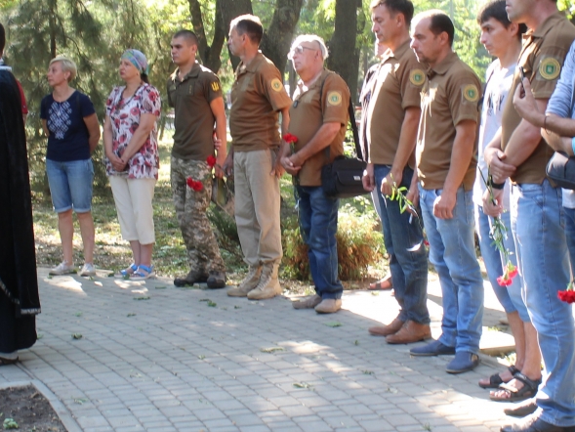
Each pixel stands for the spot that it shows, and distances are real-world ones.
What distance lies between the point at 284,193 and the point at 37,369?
1169cm

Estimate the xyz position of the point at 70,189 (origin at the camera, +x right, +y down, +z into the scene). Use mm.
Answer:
(-2111, -262, 9869)

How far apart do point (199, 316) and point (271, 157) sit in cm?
154

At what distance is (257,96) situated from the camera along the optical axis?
8.47 meters

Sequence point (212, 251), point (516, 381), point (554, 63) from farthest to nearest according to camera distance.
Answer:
1. point (212, 251)
2. point (516, 381)
3. point (554, 63)

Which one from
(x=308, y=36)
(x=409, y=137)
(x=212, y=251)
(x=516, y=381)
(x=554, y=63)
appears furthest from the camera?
(x=212, y=251)

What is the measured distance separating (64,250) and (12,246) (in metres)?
3.74

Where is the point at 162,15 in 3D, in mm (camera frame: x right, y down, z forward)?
(-2746, -4421, 22174)

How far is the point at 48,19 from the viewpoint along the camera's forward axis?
61.2 feet

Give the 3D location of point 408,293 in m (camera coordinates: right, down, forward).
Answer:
(0.82, 0.52, 6.72)

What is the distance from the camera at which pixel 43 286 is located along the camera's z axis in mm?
9528

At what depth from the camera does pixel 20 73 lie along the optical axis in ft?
60.9

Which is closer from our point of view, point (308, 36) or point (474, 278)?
point (474, 278)

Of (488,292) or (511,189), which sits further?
(488,292)

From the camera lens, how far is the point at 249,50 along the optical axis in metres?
8.41

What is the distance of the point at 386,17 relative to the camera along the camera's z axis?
652cm

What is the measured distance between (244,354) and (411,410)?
1.73m

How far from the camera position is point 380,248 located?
10001 millimetres

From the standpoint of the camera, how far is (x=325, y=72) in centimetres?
790

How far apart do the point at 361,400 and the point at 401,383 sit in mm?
409

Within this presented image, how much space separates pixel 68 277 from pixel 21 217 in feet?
12.4

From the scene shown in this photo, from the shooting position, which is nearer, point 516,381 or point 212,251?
point 516,381

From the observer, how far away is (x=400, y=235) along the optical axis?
6.65m
